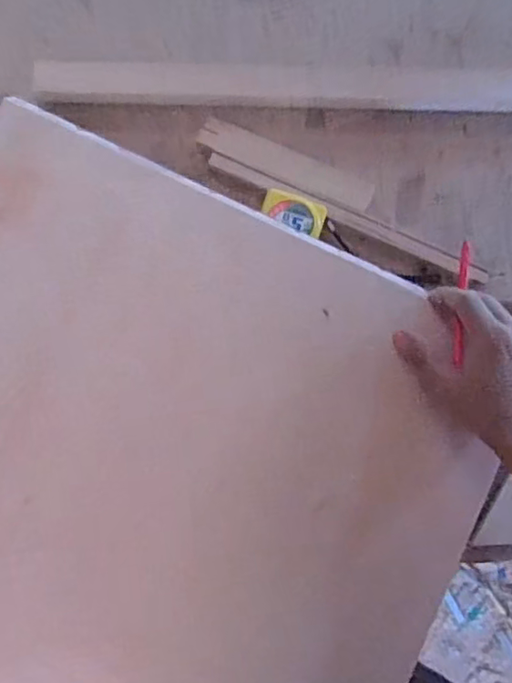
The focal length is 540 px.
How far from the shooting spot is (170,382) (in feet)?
1.725

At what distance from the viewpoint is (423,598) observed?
50.5 cm

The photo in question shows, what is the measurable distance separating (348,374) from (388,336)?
0.052 meters

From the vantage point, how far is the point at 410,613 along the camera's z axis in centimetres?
50.1

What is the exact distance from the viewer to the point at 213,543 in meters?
0.504

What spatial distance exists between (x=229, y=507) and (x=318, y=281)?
23.8cm

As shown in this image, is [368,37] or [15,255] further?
[368,37]

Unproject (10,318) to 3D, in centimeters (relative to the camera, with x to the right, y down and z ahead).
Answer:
(-23.4, -2.1, 50.0)

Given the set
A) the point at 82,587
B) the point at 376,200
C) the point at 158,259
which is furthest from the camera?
the point at 376,200

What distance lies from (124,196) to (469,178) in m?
0.375

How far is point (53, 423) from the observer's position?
496 mm

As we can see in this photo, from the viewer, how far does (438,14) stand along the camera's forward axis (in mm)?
676

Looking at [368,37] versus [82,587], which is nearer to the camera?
[82,587]

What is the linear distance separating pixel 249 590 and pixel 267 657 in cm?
6.0

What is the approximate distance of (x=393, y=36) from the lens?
0.665 m

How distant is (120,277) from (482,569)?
121.0 cm

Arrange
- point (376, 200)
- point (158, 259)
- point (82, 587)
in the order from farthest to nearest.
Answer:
point (376, 200), point (158, 259), point (82, 587)

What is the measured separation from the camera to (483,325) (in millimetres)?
502

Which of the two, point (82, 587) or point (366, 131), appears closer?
point (82, 587)

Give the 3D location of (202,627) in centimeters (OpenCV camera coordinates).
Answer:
(-4.9, 26.4, 47.9)

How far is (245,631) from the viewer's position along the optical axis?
1.597 ft

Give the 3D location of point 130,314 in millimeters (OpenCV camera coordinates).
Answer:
(-124, -26, 526)

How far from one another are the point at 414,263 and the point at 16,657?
1.801 feet
